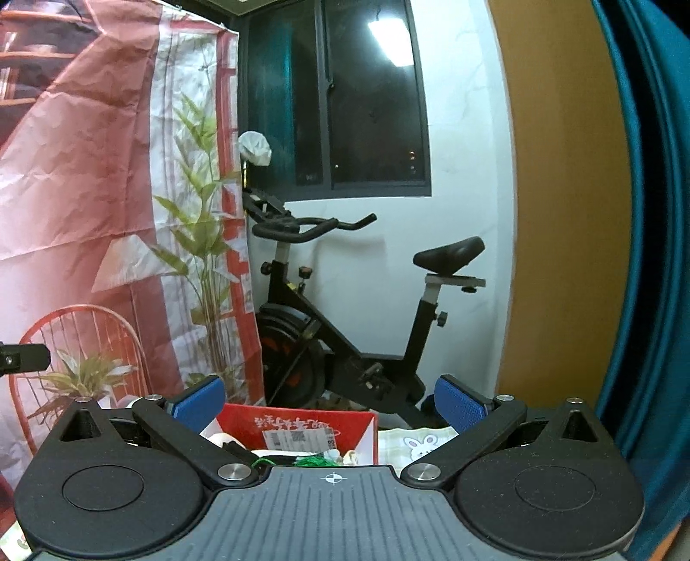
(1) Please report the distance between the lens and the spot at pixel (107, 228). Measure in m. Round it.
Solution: about 0.64 m
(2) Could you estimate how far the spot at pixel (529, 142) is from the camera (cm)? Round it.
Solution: about 53 cm
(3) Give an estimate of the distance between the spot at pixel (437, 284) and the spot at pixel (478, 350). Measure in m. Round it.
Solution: about 0.49 m
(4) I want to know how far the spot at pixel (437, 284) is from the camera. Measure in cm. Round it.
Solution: about 103 cm
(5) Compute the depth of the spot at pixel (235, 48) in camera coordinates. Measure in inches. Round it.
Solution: about 36 in
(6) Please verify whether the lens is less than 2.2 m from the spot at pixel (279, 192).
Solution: yes
